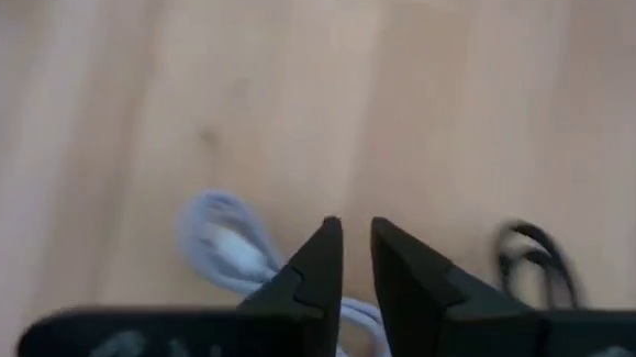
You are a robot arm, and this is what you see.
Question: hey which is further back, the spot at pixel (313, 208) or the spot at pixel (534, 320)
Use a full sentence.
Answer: Looking at the spot at pixel (313, 208) and the spot at pixel (534, 320), the one further back is the spot at pixel (313, 208).

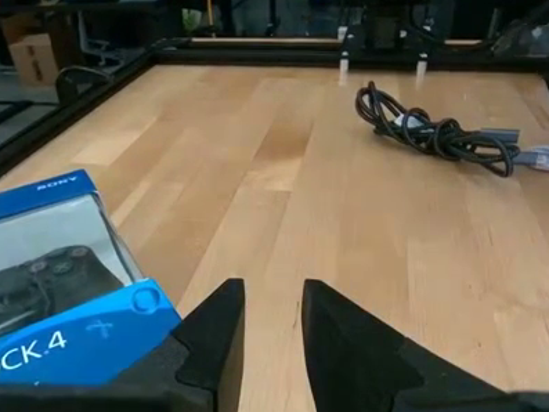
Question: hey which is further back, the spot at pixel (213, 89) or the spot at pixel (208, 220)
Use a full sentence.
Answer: Looking at the spot at pixel (213, 89) and the spot at pixel (208, 220), the one further back is the spot at pixel (213, 89).

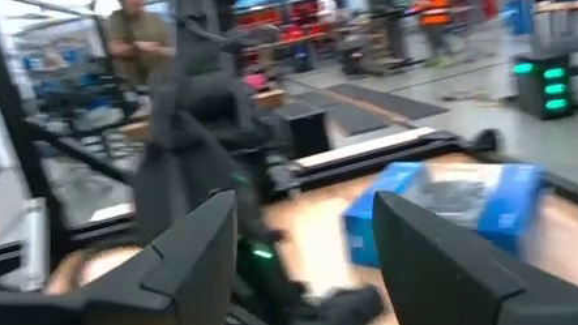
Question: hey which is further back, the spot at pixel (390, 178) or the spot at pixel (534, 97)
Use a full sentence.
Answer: Looking at the spot at pixel (390, 178) and the spot at pixel (534, 97), the one further back is the spot at pixel (534, 97).

